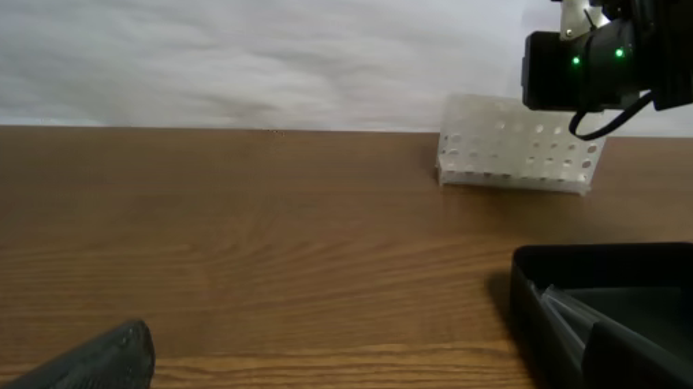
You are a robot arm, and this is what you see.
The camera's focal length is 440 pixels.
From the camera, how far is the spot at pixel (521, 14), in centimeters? 57.2
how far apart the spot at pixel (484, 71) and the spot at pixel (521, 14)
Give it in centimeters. 8.6
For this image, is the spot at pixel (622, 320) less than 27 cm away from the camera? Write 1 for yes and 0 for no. 0
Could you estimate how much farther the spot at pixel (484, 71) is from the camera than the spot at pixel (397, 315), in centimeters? 26.3
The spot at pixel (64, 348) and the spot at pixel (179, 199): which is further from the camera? spot at pixel (179, 199)
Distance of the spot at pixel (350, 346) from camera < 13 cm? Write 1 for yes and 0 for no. 0
